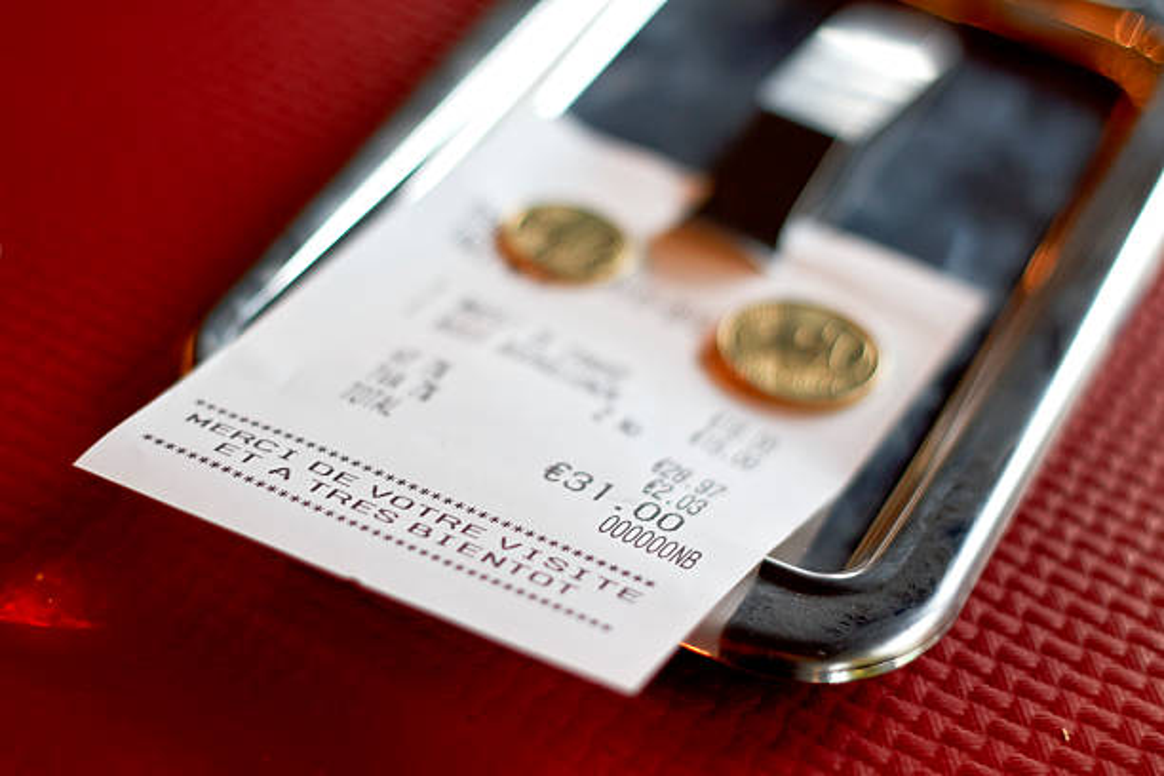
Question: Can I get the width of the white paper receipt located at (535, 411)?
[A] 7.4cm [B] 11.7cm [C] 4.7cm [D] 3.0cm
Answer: A

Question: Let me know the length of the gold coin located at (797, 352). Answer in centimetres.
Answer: 2.4cm.

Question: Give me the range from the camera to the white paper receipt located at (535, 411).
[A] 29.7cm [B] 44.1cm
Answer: A

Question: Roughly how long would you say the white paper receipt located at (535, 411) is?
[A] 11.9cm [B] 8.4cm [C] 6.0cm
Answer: A

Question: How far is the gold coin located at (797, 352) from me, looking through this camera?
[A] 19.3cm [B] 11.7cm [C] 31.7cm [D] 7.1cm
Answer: C

